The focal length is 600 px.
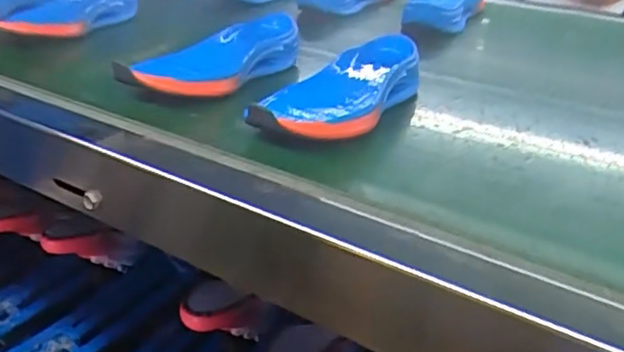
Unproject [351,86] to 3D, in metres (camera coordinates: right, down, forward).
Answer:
(0.036, -0.082, 0.553)

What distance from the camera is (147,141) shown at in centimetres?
50.4

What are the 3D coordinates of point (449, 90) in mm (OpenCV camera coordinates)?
(144, -90, 629)

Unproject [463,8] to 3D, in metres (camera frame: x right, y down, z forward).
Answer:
(0.205, -0.225, 0.807)

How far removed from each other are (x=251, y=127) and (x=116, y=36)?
438mm

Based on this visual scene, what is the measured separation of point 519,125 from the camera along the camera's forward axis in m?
0.573

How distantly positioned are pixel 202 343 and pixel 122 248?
22.6cm

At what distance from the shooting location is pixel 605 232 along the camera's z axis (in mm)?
408

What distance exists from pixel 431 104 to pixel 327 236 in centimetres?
25.8

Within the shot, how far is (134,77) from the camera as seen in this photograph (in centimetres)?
54.8

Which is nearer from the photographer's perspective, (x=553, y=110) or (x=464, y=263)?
(x=464, y=263)

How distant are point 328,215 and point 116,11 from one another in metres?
0.536

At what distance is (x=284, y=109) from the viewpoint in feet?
1.690

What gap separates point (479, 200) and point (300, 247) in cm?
17.1

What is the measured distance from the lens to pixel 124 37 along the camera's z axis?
85.2 cm

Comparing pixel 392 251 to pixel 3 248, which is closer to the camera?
pixel 392 251

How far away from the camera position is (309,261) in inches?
21.55

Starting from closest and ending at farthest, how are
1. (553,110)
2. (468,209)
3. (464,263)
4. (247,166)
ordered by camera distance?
(464,263)
(468,209)
(247,166)
(553,110)

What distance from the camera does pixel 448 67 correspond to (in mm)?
698

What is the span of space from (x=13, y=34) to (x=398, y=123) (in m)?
0.465

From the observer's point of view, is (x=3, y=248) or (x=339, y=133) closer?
(x=339, y=133)

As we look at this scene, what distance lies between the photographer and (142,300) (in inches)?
35.87

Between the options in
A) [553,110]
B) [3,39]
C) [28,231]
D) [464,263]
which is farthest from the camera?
[28,231]
